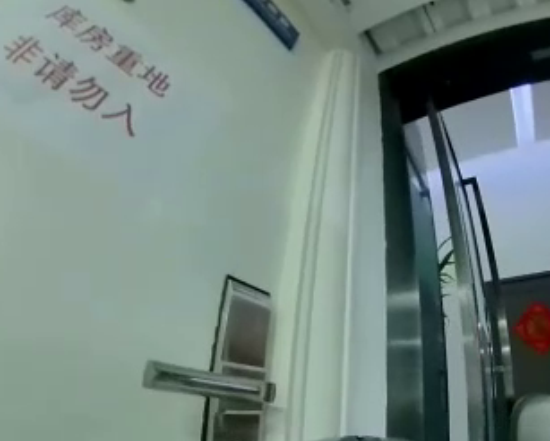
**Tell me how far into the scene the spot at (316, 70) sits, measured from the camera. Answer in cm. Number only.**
73.7

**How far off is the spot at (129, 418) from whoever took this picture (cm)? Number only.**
19.3

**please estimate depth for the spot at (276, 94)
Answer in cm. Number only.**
55.1

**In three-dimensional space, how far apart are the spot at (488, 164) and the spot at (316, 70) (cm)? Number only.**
401.5

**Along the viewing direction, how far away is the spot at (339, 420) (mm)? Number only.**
289

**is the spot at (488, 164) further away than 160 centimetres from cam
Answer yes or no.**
yes

